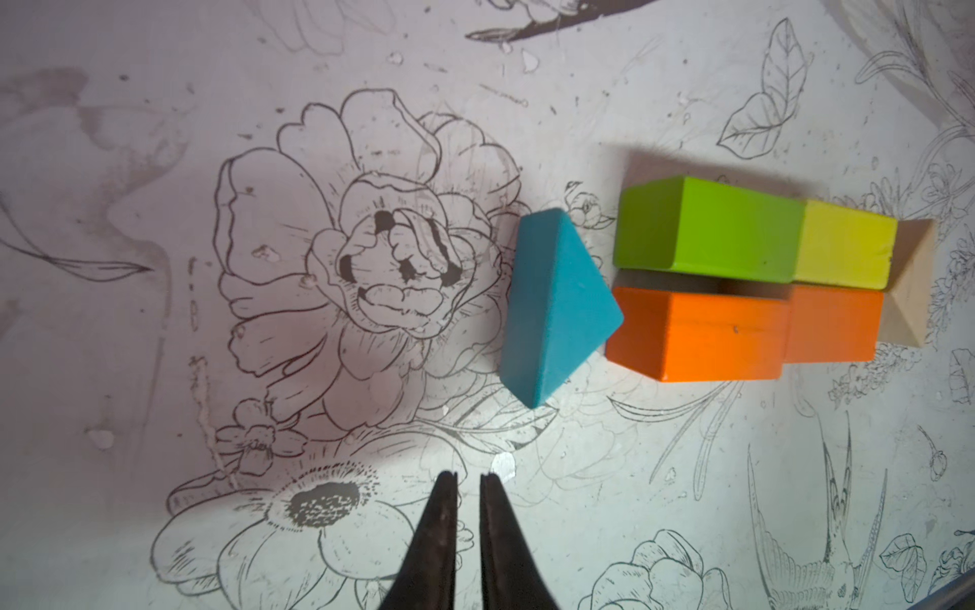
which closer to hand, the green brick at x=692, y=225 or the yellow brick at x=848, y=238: the green brick
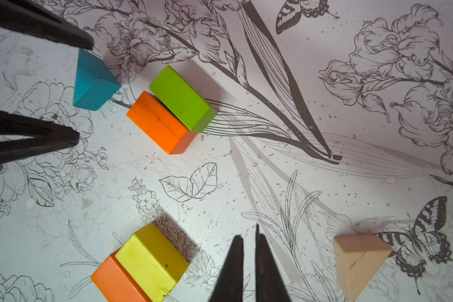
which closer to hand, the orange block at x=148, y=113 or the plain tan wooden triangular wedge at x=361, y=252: the plain tan wooden triangular wedge
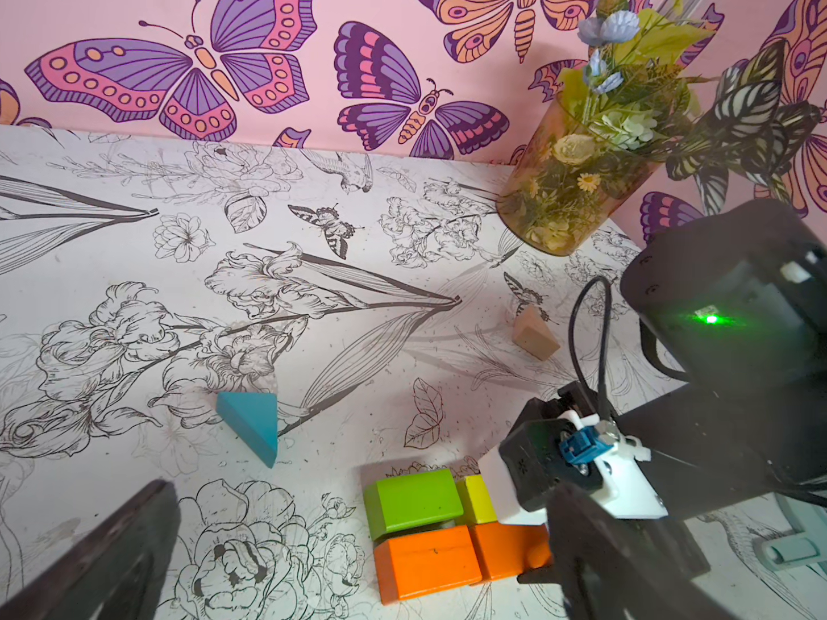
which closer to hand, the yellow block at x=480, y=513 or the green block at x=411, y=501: the green block
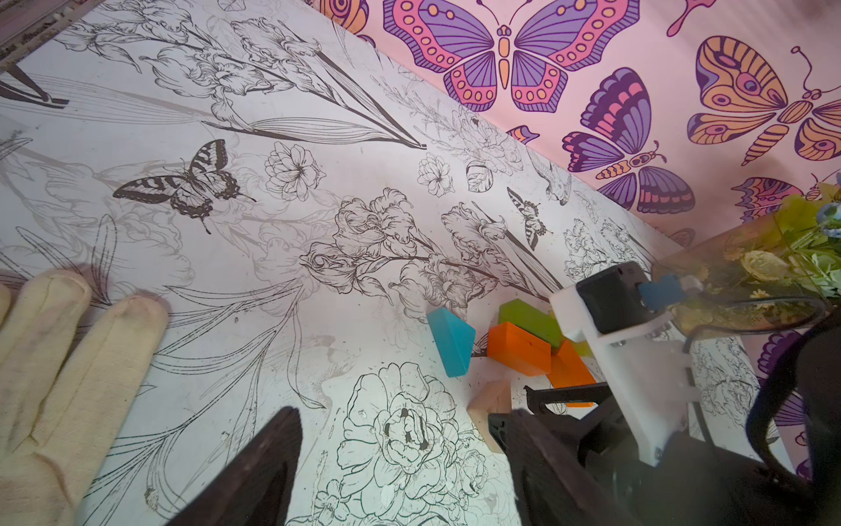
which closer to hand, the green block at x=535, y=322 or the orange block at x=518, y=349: the orange block
